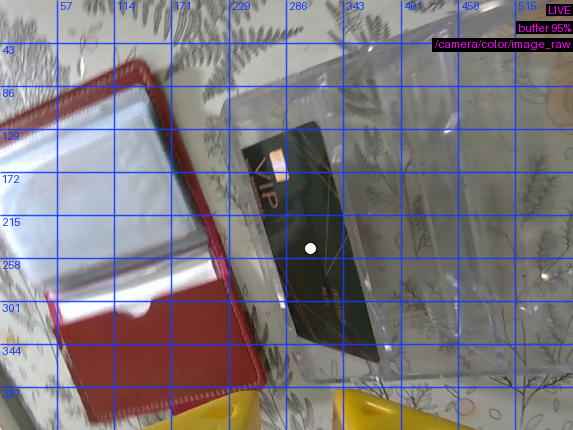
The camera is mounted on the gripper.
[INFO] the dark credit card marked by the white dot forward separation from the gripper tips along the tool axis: 6.8 cm.
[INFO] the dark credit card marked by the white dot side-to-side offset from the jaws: Right 0.6 cm.
